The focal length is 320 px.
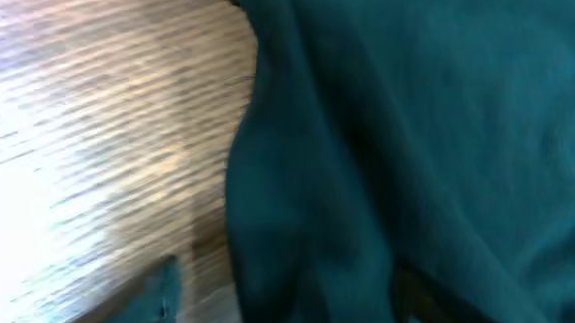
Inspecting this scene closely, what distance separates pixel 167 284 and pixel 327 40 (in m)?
0.088

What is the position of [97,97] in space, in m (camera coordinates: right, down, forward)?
(-0.054, -0.018, 0.091)

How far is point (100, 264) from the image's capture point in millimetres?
93

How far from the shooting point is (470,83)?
0.423 feet

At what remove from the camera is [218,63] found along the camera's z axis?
102 mm

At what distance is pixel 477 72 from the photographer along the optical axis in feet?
0.425

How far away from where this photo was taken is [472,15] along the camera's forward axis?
128 millimetres

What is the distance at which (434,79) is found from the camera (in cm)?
12.4

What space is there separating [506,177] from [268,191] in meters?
0.105

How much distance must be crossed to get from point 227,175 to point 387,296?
74mm

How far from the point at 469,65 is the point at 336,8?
62mm

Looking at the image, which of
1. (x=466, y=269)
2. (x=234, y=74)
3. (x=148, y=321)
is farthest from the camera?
(x=466, y=269)

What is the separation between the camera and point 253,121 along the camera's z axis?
0.344 ft

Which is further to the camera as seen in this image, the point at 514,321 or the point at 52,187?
the point at 514,321

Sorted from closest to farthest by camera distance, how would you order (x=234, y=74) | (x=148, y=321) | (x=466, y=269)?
1. (x=148, y=321)
2. (x=234, y=74)
3. (x=466, y=269)

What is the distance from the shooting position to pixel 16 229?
0.280ft

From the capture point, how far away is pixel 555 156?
0.145m

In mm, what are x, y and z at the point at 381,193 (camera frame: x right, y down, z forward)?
(34, 12, 116)

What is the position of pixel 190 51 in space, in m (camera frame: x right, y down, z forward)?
(-0.030, -0.034, 0.099)

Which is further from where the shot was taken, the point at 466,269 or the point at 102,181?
the point at 466,269

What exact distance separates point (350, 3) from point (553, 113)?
110mm

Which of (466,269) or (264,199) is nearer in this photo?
(264,199)

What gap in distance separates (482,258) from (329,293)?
0.221 feet
